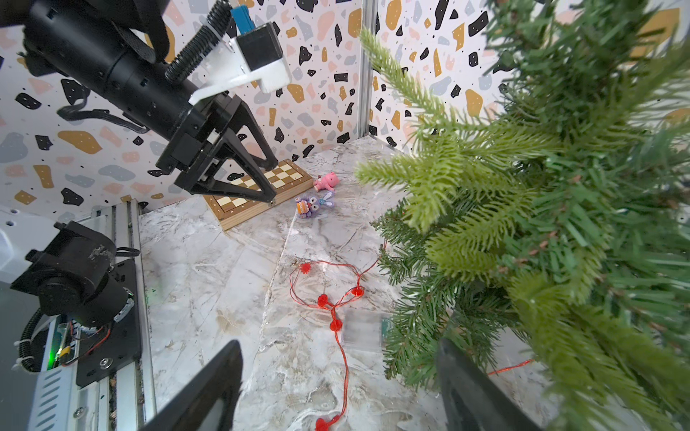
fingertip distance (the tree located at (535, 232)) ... 0.111 meters.
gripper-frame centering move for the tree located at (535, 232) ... 0.099 meters to the right, 0.025 meters up.
